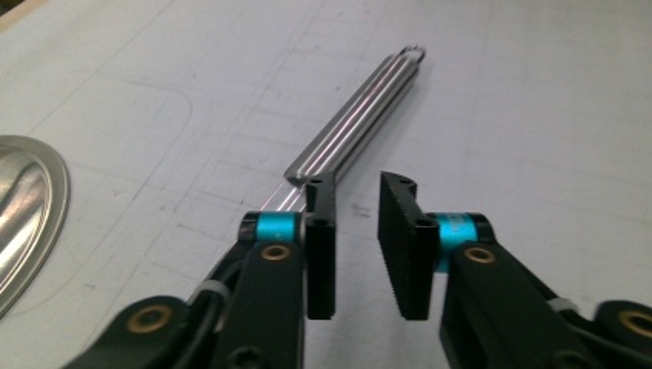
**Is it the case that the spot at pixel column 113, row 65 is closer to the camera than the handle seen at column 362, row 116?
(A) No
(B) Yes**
A

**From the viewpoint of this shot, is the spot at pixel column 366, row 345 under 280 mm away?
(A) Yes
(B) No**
A

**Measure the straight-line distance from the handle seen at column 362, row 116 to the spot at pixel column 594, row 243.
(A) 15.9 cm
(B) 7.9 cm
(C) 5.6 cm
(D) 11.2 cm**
D

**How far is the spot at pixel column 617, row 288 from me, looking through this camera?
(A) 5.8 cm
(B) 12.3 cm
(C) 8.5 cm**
B

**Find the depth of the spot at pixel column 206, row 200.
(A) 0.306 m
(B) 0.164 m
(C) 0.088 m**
B

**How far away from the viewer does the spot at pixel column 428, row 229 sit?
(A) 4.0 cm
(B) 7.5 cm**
B

